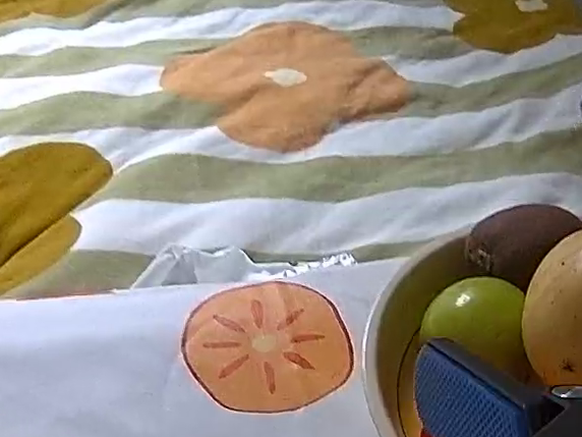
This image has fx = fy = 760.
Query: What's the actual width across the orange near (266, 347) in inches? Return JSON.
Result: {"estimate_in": 3}
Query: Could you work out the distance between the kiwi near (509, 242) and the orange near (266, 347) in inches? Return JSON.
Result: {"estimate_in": 5}
